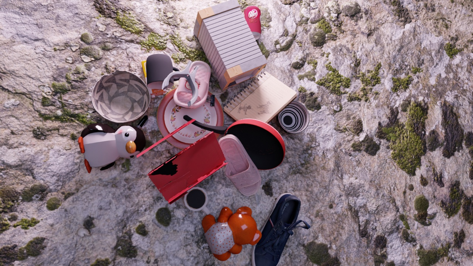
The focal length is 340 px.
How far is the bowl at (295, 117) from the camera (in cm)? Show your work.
Endpoints: (293, 100), (293, 133)
Real size ≈ 12.0 cm
Apparent size = 133 − 100 = 33 px
Depth = focal length × real size ÷ apparent size = 340 × 12.0 ÷ 33 = 123.6 cm
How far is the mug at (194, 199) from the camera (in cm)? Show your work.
Endpoints: (196, 186), (196, 211)
Real size ≈ 7.9 cm
Apparent size = 211 − 186 = 25 px
Depth = focal length × real size ÷ apparent size = 340 × 7.9 ÷ 25 = 107.4 cm
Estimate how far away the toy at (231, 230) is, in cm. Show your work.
Endpoints: (206, 241), (255, 220)
Real size ≈ 17.3 cm
Apparent size = √((255 − 206)² + (241 − 220)²) = 53 px
Depth = focal length × real size ÷ apparent size = 340 × 17.3 ÷ 53 = 111.0 cm
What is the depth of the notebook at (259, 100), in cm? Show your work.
Endpoints: (235, 120), (281, 81)
Real size ≈ 21.4 cm
Apparent size = √((281 − 235)² + (120 − 81)²) = 60 px
Depth = focal length × real size ÷ apparent size = 340 × 21.4 ÷ 60 = 121.3 cm
